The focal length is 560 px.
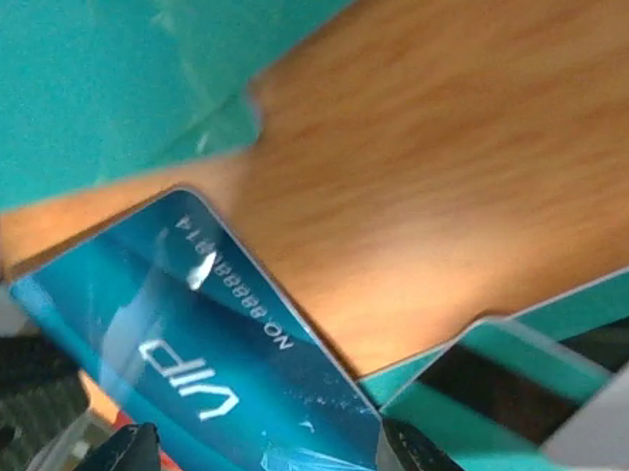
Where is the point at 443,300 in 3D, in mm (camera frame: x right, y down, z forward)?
(17, 9, 75)

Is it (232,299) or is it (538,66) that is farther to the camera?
(232,299)

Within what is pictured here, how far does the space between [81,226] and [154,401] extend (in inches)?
1.54

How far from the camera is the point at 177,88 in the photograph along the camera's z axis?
64 mm

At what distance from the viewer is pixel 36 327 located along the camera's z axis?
0.110 meters

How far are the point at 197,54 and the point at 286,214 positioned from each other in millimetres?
23

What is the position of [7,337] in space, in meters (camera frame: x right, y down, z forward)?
(-0.062, 0.021, 0.106)

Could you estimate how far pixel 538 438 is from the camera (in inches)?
3.34

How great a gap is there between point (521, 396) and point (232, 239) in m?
0.046

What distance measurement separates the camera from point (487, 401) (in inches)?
3.30

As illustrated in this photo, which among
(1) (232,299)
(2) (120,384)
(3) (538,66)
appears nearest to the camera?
(3) (538,66)

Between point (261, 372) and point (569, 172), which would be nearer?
point (569, 172)

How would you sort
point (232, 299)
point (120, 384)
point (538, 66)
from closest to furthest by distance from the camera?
point (538, 66), point (232, 299), point (120, 384)

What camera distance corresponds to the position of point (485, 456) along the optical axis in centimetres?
9.2

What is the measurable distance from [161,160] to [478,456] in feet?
0.226

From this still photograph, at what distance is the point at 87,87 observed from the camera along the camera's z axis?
67 millimetres

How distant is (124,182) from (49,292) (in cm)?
3.6

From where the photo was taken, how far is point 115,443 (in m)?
0.080

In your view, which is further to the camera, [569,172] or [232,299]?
[232,299]

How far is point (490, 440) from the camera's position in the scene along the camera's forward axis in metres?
0.089

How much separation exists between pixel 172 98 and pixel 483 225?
0.039 m

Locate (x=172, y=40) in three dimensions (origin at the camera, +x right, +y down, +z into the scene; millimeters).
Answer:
(-15, -21, 60)

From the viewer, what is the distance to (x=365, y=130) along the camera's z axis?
6.2 centimetres
